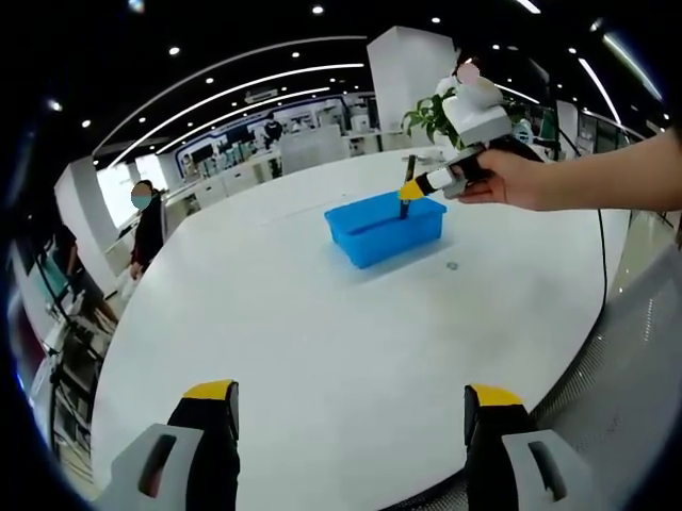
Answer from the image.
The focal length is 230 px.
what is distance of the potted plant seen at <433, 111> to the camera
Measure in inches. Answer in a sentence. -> The camera sees the potted plant seen at <433, 111> at a depth of 22.3 inches.
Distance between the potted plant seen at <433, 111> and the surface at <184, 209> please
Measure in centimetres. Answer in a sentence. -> The direct distance between the potted plant seen at <433, 111> and the surface at <184, 209> works out to 378.4 centimetres.
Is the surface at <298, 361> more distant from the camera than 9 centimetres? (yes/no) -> Yes
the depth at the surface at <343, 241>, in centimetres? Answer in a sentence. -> Relative to the camera, the surface at <343, 241> sits at a depth of 31.2 centimetres.
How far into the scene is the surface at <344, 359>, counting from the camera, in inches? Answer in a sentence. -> The distance from the camera to the surface at <344, 359> is 8.5 inches.
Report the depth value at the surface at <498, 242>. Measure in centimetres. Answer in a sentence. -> The surface at <498, 242> is at a depth of 32.0 centimetres.
